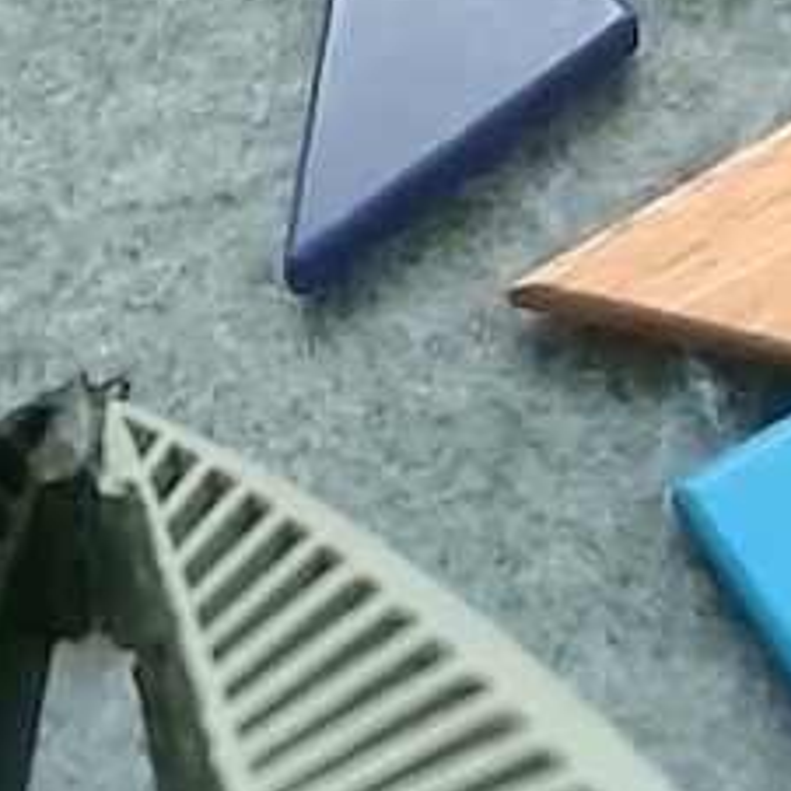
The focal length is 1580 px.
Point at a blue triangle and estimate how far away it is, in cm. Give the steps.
Pixel: (470, 22)
Opposite edges: (326, 24), (608, 73)
Span in pixels = √((608 - 326)² + (73 - 24)²) = 286 px
Actual span ≈ 3.1 cm
Distance = focal length × actual span / span in pixels = 1580 × 3.1 / 286 = 17.1 cm
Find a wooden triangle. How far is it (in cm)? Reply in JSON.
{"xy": [757, 257], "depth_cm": 15.3}
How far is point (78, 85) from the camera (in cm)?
19.0
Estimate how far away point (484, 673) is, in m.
0.092
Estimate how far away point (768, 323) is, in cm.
15.0
